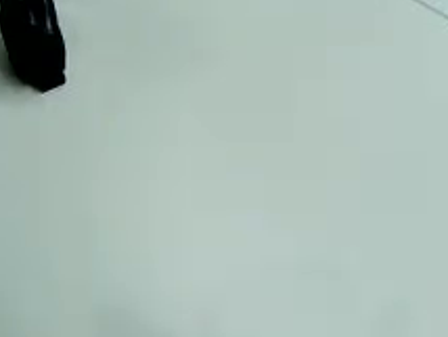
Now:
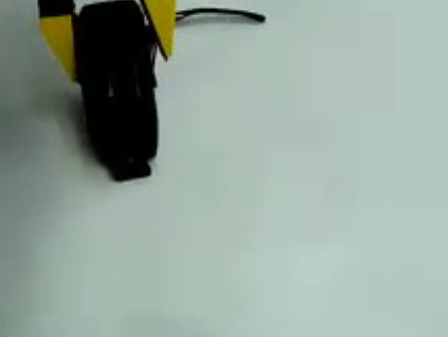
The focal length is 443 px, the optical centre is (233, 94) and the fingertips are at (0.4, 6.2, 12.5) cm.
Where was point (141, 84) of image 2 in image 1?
[50, 20]
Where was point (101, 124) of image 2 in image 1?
[21, 51]
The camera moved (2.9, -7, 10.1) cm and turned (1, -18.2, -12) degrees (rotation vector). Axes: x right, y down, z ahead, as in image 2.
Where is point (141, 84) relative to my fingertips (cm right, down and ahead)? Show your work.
In image 1: (50, 20)
Lens distortion: too large to triangulate
Depth by eye ≈ 25.4 cm
Right of the camera = (x - centre x) * depth / focal length = (141 - 233) * 25.4 / 443 = -5.3 cm
Down from the camera = (y - centre y) * depth / focal length = (84 - 94) * 25.4 / 443 = -0.6 cm
Offset = (right, down, depth) - fingertips = (-5.3, -0.6, 25.4) - (0.4, 6.2, 12.5) = (-5.7, -6.8, 12.9) cm
Between the fingers? no
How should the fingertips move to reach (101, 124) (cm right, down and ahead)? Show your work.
In image 1: (21, 51)
Lens distortion: too large to triangulate
Depth by eye ≈ 26.0 cm
Right of the camera ≈ -8.0 cm
Down from the camera ≈ 1.8 cm
Offset = (right, down, depth) - fingertips = (-8.0, 1.8, 26.0) - (0.4, 6.2, 12.5) = (-8.4, -4.4, 13.5) cm
Between the fingers? no
